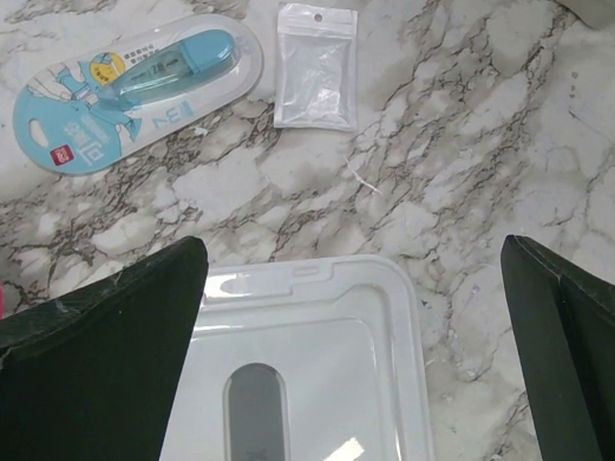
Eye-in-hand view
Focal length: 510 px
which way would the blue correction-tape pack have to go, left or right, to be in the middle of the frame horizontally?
right

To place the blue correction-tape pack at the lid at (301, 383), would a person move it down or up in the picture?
down

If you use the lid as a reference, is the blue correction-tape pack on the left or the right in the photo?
left

